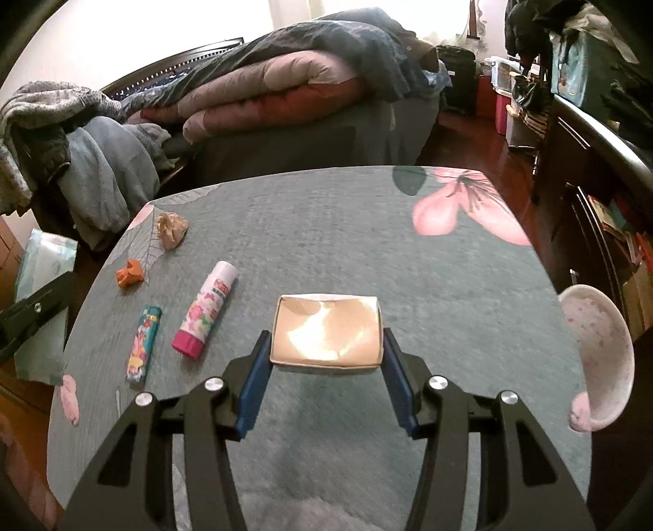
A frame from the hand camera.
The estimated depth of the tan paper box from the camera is 11.2 centimeters.
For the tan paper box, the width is 5.1 centimeters.
